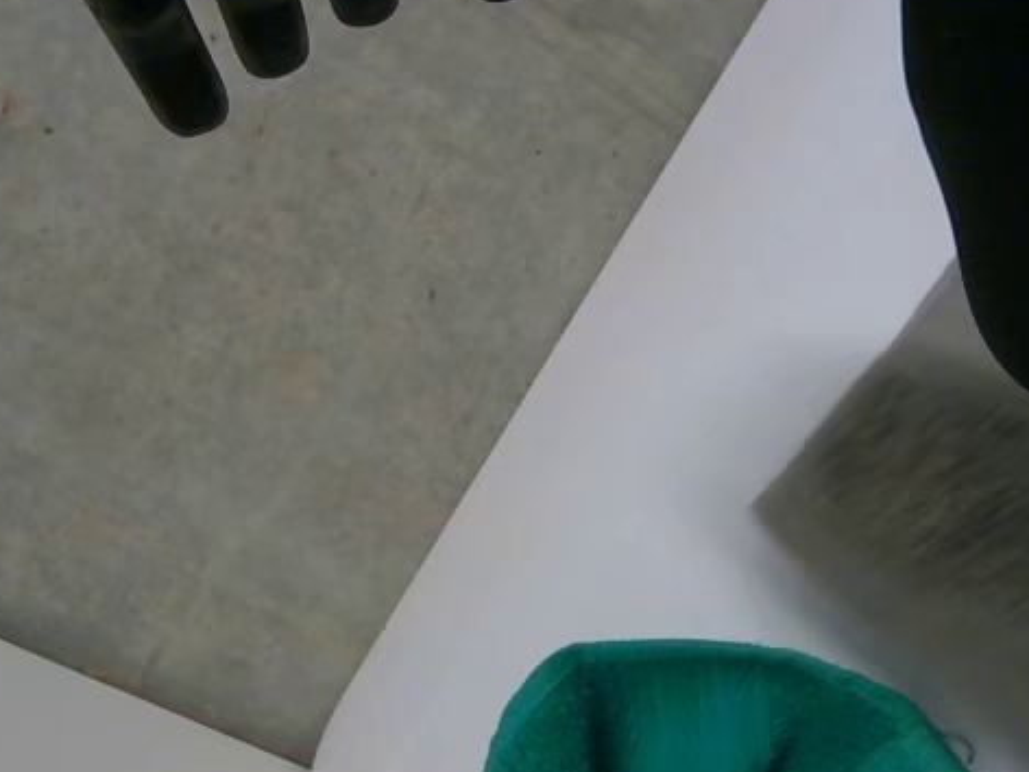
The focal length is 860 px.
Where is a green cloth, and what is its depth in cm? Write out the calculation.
Position in the image: (722, 753)
Edges: (491, 739), (949, 739)
Span in the image = 949 - 491 = 458 px
Real span ~ 11.0 cm
Distance from the camera = focal length * real span / span in the image = 860 * 11.0 / 458 = 20.7 cm
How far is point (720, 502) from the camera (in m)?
0.339
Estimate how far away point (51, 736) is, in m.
0.529
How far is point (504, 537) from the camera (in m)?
0.531
